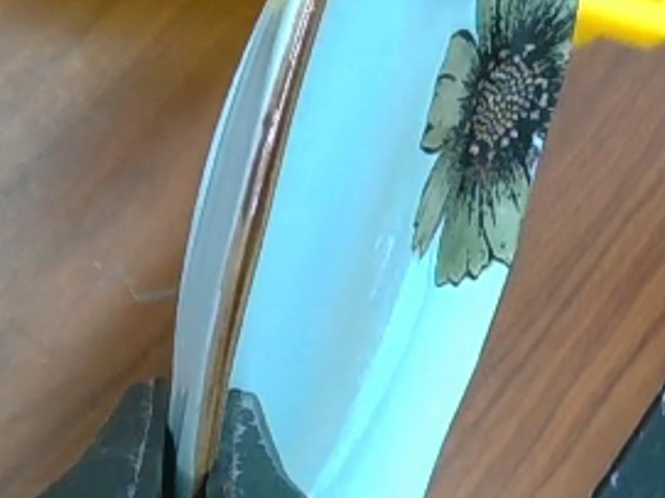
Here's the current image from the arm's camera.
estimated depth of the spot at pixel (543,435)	34.8 centimeters
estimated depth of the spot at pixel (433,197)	22.6 centimeters
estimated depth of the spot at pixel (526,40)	23.8 centimeters
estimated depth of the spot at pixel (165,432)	11.8 centimeters
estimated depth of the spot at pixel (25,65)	29.5 centimeters
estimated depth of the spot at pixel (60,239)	28.7 centimeters
